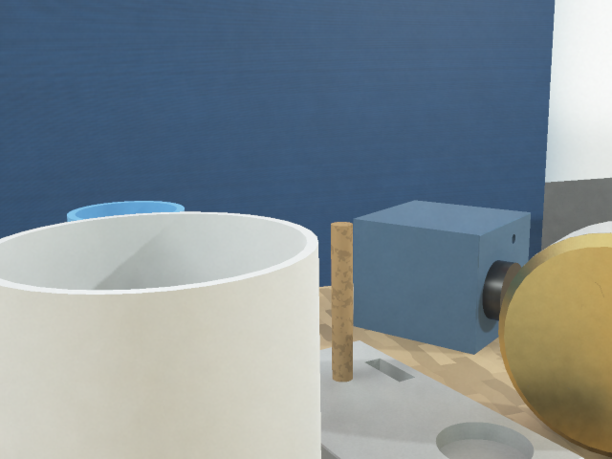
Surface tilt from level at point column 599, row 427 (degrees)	90
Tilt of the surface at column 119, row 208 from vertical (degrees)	3
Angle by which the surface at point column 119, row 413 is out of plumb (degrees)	0
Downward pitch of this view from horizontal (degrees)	12
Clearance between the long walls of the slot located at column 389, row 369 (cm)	0.9
